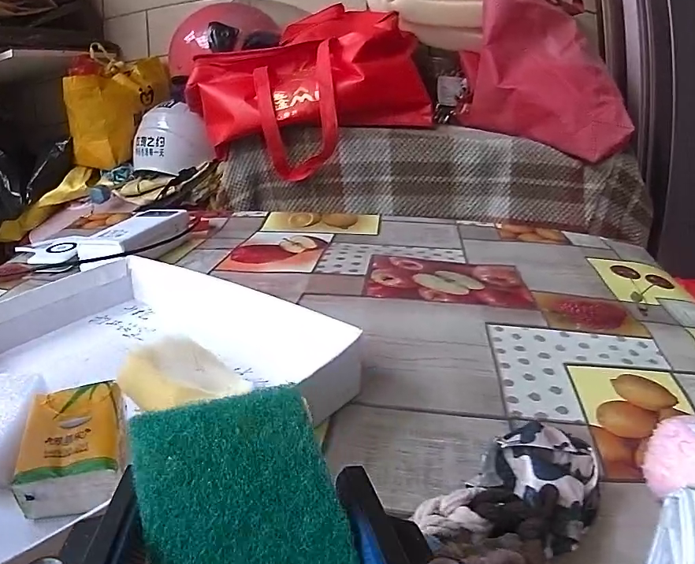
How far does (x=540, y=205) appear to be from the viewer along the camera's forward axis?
28.33 inches

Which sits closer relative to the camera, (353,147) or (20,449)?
(20,449)

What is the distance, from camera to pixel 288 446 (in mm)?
97

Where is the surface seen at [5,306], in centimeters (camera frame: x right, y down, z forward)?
(-26.4, 1.1, 31.0)

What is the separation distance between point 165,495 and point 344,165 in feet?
2.419

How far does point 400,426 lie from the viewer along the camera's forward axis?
10.33 inches

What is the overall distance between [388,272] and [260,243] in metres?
0.176

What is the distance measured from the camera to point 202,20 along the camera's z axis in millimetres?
848

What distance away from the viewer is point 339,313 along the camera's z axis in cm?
39.6

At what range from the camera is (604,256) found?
0.560 metres

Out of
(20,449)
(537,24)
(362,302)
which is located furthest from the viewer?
(537,24)

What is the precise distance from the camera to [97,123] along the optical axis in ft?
2.898

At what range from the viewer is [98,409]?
205 mm

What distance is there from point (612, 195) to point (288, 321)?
616 millimetres

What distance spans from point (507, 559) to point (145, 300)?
0.360 metres

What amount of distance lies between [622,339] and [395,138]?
501 millimetres

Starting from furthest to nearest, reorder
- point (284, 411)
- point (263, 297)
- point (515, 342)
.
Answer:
point (515, 342)
point (263, 297)
point (284, 411)

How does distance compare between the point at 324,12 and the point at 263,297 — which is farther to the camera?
the point at 324,12

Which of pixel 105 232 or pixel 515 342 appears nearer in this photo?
pixel 515 342

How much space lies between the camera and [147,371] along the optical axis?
8.75 inches

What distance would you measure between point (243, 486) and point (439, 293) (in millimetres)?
366

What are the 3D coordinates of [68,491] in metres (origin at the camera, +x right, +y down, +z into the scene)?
(-0.116, 0.088, 0.167)

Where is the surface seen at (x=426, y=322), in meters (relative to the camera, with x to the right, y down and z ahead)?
(0.064, 0.031, 0.385)
